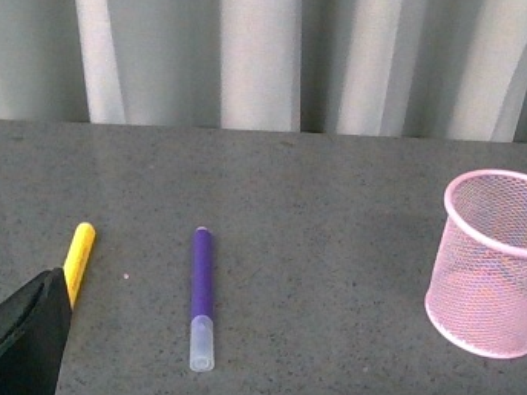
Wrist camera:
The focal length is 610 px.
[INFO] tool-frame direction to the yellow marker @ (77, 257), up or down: Down.
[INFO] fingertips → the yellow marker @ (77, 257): 390 mm.
